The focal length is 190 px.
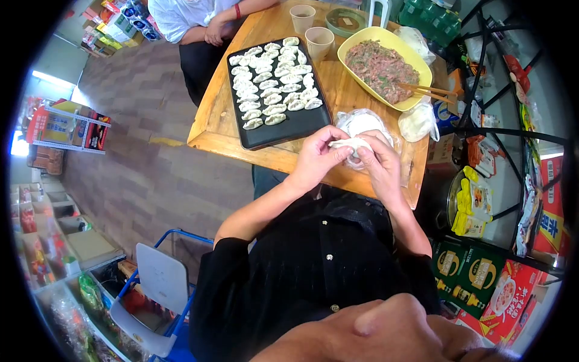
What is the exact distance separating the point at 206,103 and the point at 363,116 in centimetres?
42.8

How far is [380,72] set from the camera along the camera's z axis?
0.357 metres

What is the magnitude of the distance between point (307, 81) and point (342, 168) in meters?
0.239

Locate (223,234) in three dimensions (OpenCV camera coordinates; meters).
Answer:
(-0.154, 0.108, 0.373)

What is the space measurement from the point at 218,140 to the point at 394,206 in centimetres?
43.5

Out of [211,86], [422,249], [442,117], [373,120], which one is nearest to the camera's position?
[422,249]

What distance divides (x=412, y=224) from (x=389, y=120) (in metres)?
0.286

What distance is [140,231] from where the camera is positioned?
1.150 meters

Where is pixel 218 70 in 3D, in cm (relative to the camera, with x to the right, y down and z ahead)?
(-22.8, -34.7, 45.0)

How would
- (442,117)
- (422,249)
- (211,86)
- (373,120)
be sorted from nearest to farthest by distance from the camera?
(422,249), (373,120), (211,86), (442,117)

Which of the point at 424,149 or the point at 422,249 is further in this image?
the point at 424,149

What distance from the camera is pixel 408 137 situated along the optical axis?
40.6 cm

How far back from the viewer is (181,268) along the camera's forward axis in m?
0.693

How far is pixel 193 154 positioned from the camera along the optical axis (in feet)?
3.634

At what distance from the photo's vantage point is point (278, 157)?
1.455ft

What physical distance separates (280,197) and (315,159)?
0.090m

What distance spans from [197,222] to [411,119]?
1254mm

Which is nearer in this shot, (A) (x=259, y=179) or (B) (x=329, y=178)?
(B) (x=329, y=178)

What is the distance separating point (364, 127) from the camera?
412 millimetres

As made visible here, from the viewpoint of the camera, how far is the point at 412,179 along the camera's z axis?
1.423 ft

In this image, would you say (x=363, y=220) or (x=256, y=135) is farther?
(x=256, y=135)

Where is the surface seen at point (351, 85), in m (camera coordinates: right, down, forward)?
(0.157, -0.269, 0.435)

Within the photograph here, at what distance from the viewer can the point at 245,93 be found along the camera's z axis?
0.429 metres
